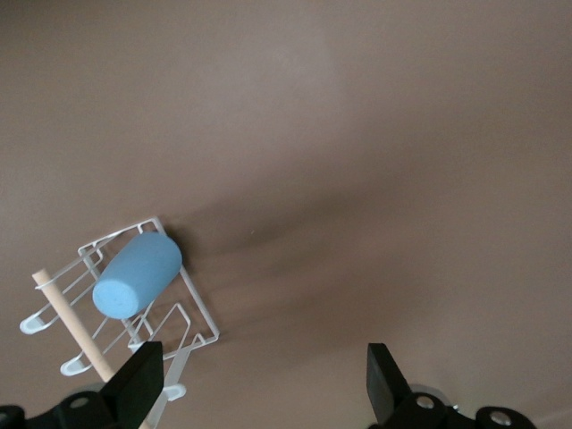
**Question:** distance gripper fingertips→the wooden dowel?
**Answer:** About 31.4 centimeters

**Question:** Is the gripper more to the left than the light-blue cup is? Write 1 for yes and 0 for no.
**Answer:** 0

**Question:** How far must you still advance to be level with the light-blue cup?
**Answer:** About 22.9 centimeters

